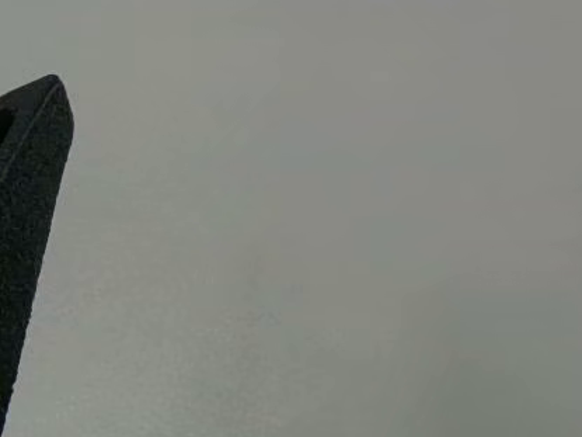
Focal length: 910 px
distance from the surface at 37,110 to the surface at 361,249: 165 millimetres.
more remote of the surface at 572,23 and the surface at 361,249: The surface at 572,23.
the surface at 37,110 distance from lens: 112 millimetres.
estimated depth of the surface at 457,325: 249 millimetres.
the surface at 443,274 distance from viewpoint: 260 millimetres.
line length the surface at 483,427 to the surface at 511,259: 54 millimetres.
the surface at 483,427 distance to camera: 229 millimetres.
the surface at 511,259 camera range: 262 millimetres.
